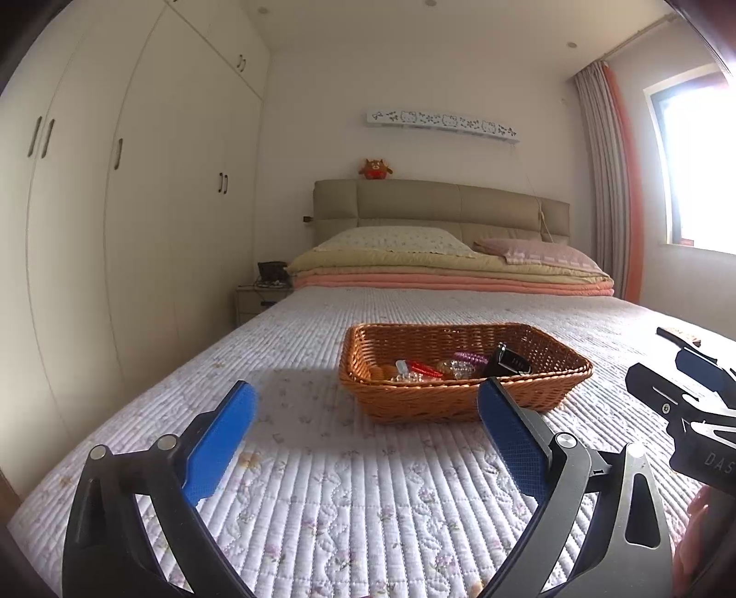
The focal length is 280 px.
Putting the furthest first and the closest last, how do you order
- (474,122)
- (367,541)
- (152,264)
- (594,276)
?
(474,122) → (594,276) → (152,264) → (367,541)

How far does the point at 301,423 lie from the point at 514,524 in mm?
218

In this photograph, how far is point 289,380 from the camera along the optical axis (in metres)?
0.355

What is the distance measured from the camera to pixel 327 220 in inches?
69.38

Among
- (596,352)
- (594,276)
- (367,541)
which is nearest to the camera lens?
(367,541)

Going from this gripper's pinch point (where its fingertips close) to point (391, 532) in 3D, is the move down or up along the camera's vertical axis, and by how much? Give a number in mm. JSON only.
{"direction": "down", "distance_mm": 115}

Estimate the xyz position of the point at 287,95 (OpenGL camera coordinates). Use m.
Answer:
(-0.628, 1.637, -1.710)

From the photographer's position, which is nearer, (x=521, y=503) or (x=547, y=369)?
(x=521, y=503)

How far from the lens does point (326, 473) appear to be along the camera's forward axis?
198mm

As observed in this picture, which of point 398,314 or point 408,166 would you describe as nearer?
point 398,314

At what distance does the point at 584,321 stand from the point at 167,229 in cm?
163.7

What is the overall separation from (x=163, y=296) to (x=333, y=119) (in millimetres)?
1643

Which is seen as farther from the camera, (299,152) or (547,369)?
(299,152)

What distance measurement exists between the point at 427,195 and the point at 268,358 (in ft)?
5.214

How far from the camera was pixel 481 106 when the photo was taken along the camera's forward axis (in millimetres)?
1668

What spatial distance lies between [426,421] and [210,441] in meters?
0.235

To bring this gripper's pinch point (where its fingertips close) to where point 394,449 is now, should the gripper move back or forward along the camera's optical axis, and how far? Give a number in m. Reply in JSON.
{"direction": "forward", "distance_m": 0.102}

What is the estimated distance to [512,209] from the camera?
1.691 m

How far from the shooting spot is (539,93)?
1.592 meters

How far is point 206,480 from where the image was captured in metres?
0.065

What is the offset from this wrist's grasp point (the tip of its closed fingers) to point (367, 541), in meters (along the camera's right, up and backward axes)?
(0.000, -0.116, -0.004)

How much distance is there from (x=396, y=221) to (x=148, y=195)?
1.397 m

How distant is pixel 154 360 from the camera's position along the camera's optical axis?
0.948 meters

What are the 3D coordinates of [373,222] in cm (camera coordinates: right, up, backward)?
(3.3, 51.5, -172.9)

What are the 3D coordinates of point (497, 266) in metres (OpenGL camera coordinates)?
(0.588, 0.174, -1.193)

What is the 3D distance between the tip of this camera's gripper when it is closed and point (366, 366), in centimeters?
25.1

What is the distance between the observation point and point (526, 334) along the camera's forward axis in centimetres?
38.7
